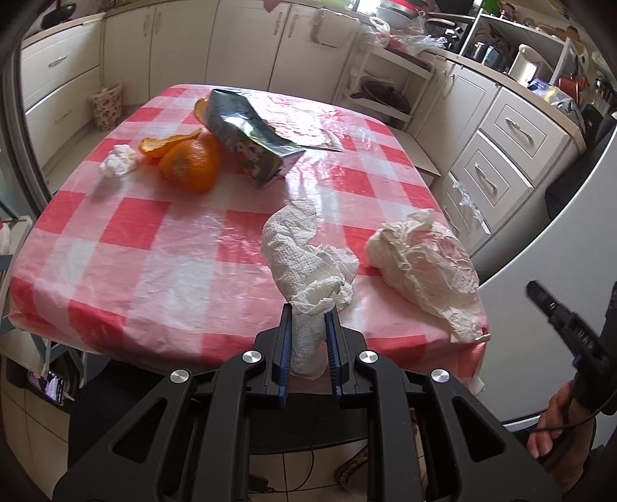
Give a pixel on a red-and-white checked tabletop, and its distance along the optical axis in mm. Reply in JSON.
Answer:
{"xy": [127, 247], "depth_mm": 148}

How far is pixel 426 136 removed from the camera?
93.1 cm

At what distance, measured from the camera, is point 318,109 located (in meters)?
0.413

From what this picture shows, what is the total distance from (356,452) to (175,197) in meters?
0.632

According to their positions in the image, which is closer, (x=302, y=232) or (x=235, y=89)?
(x=302, y=232)

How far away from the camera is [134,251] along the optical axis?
14.8cm

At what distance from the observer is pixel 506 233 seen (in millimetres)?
577

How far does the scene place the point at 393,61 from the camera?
0.777m

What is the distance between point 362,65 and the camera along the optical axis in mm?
815

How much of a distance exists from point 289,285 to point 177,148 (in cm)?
17.6

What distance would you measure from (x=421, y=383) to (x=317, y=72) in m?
1.360

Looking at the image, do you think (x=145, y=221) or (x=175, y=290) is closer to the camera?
(x=175, y=290)

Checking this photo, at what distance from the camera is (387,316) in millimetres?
172

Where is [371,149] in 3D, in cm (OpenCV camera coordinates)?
(10.6, -16.7, 35.6)

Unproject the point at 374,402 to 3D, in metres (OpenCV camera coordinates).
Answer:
(0.019, 0.042, 0.054)

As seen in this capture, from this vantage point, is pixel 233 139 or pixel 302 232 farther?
pixel 233 139

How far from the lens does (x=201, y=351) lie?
0.123m

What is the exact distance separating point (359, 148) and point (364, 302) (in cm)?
26.9
